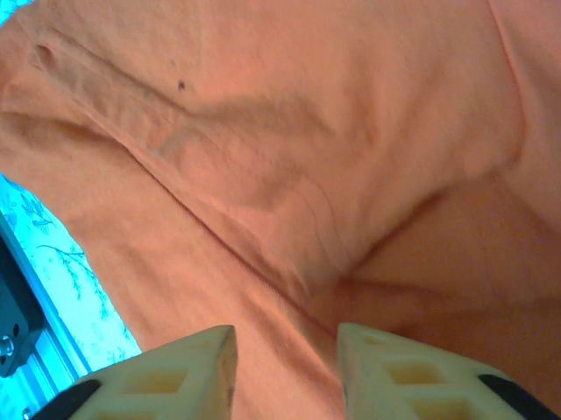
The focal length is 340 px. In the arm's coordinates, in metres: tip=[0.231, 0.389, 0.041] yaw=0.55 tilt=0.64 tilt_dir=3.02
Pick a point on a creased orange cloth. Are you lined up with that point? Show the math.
Creased orange cloth: pixel (263, 131)
Where the gripper would land if lowered straight down: (327, 308)
Offset right in the picture ≈ -0.022 m
Offset up in the picture ≈ 0.062 m
Picture right, in the arm's axes = (cos(yaw), sin(yaw)) = (cos(0.55), sin(0.55)) = (0.853, 0.523)
Picture up, in the arm's axes = (-sin(yaw), cos(yaw)) = (-0.523, 0.853)
Move = offset right × picture right + offset up × picture up = -0.022 × (0.853, 0.523) + 0.062 × (-0.523, 0.853) = (-0.051, 0.041) m
Goal = tip + move = (0.231, 0.389) + (-0.051, 0.041) = (0.180, 0.430) m
Distance to move = √((-0.051)² + 0.041²) = 0.065 m
Lined up (within 0.02 m)? 0.065 ≥ 0.02, so no
